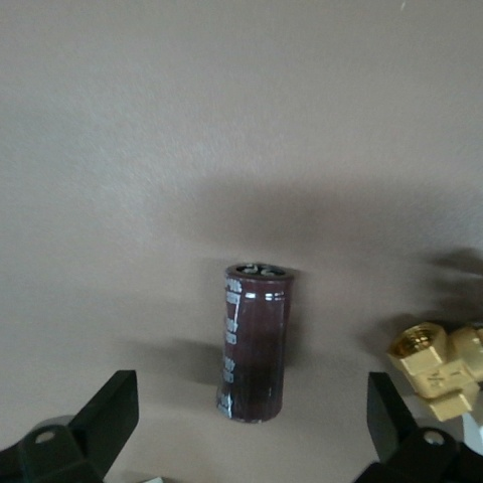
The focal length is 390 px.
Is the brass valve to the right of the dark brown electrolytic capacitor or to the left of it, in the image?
Right

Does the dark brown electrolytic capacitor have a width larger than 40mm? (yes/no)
No

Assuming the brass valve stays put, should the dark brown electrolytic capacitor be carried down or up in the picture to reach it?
Down

